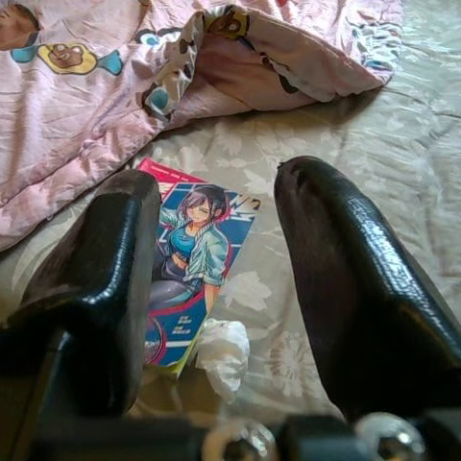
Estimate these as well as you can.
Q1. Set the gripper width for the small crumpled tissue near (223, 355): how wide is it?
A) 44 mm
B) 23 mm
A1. A)

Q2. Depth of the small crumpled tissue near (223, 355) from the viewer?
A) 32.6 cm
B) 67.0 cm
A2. A)

